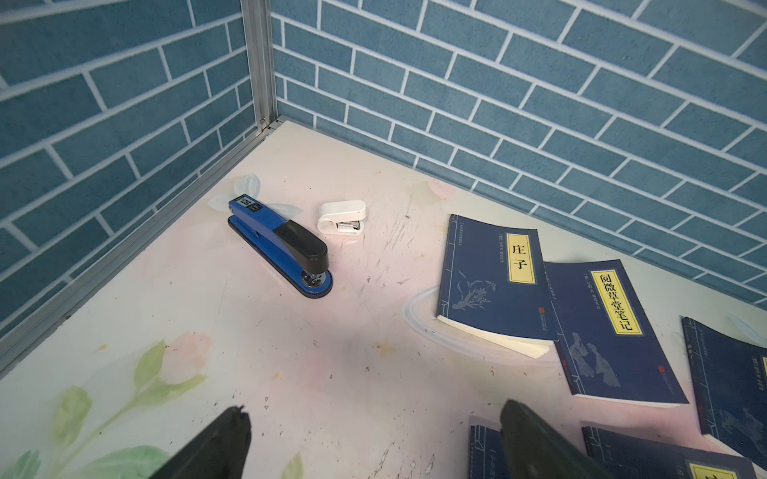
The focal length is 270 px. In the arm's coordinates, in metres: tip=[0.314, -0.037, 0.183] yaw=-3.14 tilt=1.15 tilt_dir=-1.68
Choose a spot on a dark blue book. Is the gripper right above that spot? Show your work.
Dark blue book: at (608, 346)
Going straight down, the gripper lands at: (324, 452)
Error right in the picture ≈ 0.341 m
Error up in the picture ≈ 0.107 m
Picture right, in the arm's axes = (cos(yaw), sin(yaw)) = (cos(-3.14), sin(-3.14)) = (-1.000, -0.002)
Picture up, in the arm's axes = (-sin(yaw), cos(yaw)) = (0.002, -1.000)
Move = error right × picture right + error up × picture up = 0.341 × (-1.000, -0.002) + 0.107 × (0.002, -1.000) = (-0.341, -0.108) m
New position = tip + move = (0.314, -0.037) + (-0.341, -0.108) = (-0.027, -0.145) m
Distance to move = √((-0.341)² + (-0.108)²) = 0.358 m
Lined up (within 0.02 m)? 0.358 ≥ 0.02, so no
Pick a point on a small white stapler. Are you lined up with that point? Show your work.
Small white stapler: at (342, 215)
Going straight down, the gripper lands at: (324, 452)
Error right in the picture ≈ -0.009 m, ignoring height (the point only appears right of the landing spot because of the viewpoint)
Error up in the picture ≈ 0.233 m
Picture right, in the arm's axes = (cos(yaw), sin(yaw)) = (cos(-3.14), sin(-3.14)) = (-1.000, -0.002)
Picture up, in the arm's axes = (-sin(yaw), cos(yaw)) = (0.002, -1.000)
Move = error right × picture right + error up × picture up = -0.009 × (-1.000, -0.002) + 0.233 × (0.002, -1.000) = (0.009, -0.233) m
New position = tip + move = (0.314, -0.037) + (0.009, -0.233) = (0.323, -0.270) m
Distance to move = √(0.009² + (-0.233)²) = 0.233 m
Lined up (within 0.02 m)? 0.233 ≥ 0.02, so no
